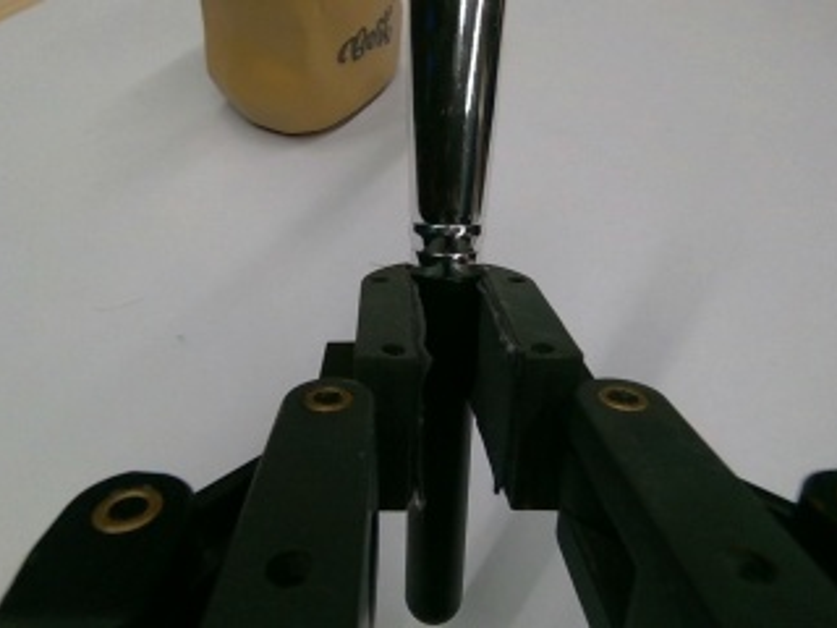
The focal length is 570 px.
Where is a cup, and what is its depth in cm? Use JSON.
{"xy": [299, 58], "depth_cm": 20.7}
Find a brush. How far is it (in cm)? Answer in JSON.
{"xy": [453, 119], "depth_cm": 8.9}
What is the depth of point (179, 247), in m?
0.20
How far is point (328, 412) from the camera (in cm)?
7.1
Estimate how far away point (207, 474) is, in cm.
15.4
